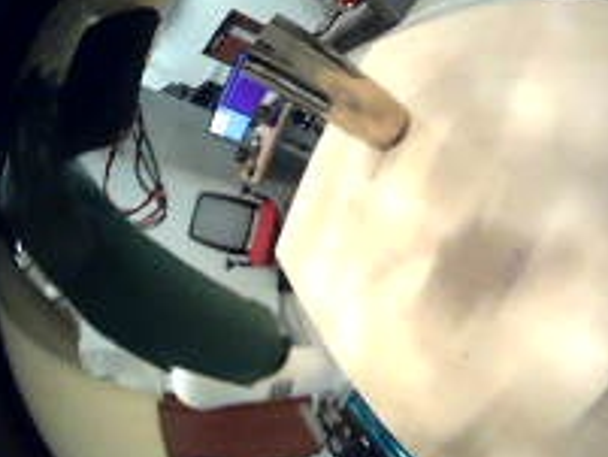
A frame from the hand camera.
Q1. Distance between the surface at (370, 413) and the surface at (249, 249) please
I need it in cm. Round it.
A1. Roughly 180cm in a straight line.

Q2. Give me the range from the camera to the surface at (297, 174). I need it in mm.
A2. Close to 2619mm.

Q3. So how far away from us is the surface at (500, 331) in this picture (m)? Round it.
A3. Around 0.16m.

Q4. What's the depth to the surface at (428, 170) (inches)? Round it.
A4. That's 12in.

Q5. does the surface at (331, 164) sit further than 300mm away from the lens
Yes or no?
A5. Yes

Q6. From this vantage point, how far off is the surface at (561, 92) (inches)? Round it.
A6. About 5in from the camera.

